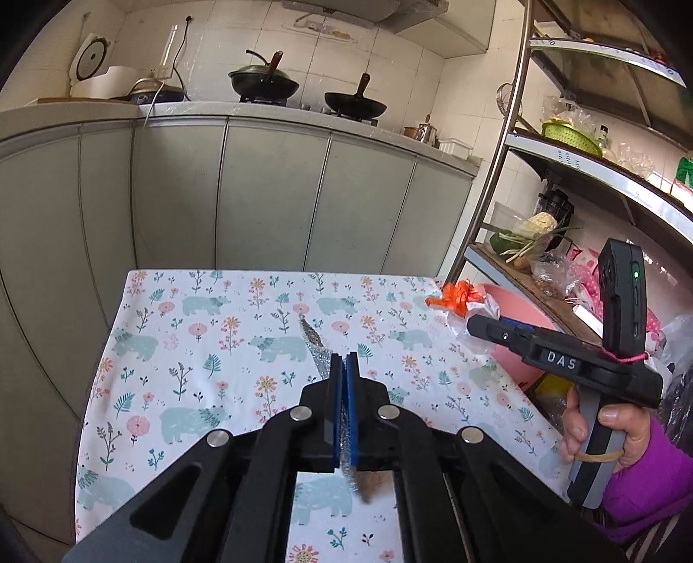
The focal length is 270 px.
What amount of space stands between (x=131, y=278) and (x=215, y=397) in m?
0.23

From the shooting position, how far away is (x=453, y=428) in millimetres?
244

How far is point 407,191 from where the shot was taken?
1134 mm

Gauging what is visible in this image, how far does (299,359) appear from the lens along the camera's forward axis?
0.930ft

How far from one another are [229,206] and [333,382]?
3.327ft

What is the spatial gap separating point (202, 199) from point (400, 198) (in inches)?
33.32

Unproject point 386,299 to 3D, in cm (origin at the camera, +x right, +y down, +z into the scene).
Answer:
(6.7, 0.9, 42.9)

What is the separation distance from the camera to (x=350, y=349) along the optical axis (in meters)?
0.32

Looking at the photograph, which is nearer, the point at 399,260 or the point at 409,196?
the point at 409,196

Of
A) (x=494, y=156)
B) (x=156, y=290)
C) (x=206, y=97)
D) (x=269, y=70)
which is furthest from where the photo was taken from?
(x=206, y=97)

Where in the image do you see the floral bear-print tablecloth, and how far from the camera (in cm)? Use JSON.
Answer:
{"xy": [208, 346], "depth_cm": 26.0}

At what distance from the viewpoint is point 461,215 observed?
51.11 inches

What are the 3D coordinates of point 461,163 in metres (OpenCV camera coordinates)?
(0.575, -0.647, 1.110)

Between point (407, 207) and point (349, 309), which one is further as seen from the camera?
point (407, 207)

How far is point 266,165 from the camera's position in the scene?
0.89m

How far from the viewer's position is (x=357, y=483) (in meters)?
0.18

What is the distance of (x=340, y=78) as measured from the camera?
118.2 cm

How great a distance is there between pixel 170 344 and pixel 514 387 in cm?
43.4
